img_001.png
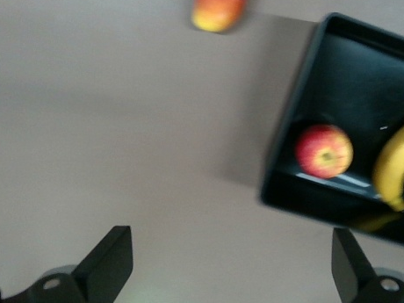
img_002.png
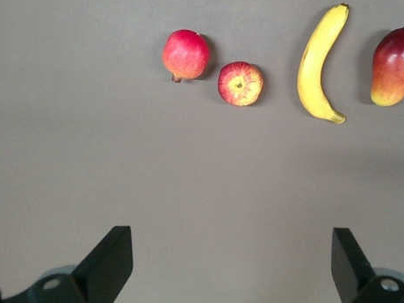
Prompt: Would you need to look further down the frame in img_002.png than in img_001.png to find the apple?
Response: No.

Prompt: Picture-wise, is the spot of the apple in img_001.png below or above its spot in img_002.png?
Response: Below.

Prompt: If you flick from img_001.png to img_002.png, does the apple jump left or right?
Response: Left.

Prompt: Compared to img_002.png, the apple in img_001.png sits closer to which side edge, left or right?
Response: Right.

